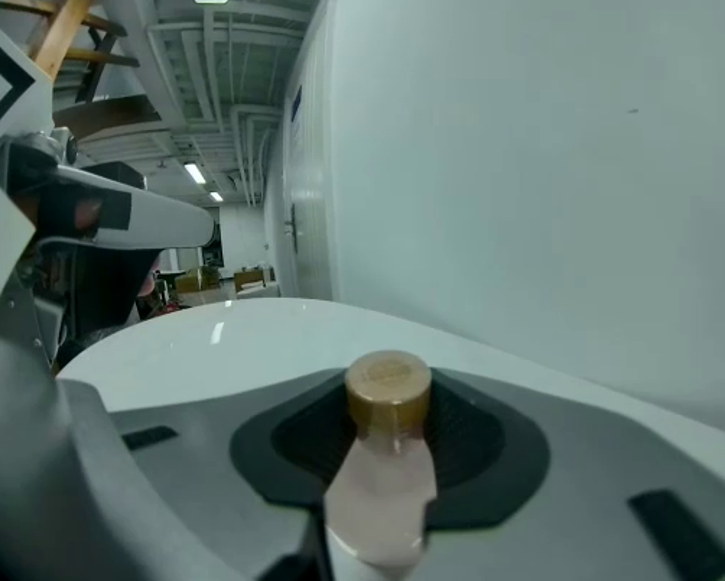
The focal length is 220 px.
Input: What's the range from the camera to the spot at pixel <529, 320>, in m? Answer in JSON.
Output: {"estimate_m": 0.18}
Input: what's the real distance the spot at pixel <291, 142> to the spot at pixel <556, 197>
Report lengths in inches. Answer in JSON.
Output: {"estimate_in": 56}
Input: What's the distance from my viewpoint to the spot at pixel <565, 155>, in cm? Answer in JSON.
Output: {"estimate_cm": 11}
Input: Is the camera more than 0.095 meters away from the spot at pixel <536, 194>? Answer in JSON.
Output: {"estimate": true}
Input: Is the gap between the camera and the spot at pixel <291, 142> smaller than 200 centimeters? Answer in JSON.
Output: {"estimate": true}
